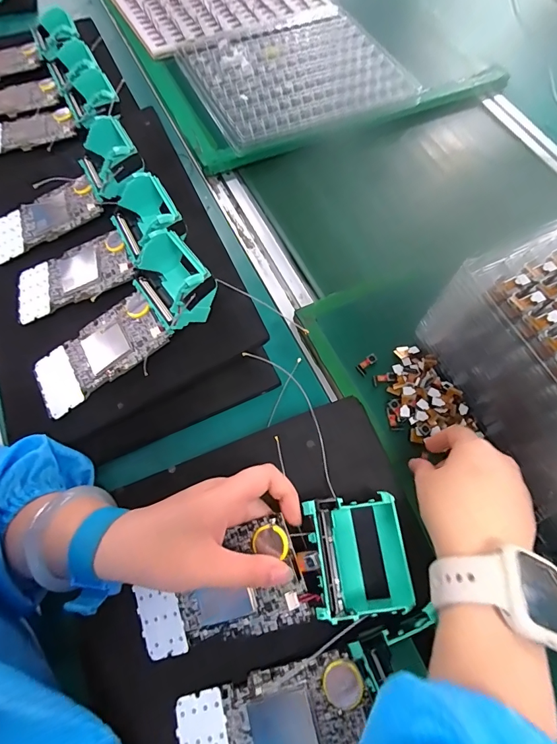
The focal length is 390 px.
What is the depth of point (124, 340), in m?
0.324
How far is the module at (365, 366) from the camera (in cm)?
38.7
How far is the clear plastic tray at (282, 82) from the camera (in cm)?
55.5
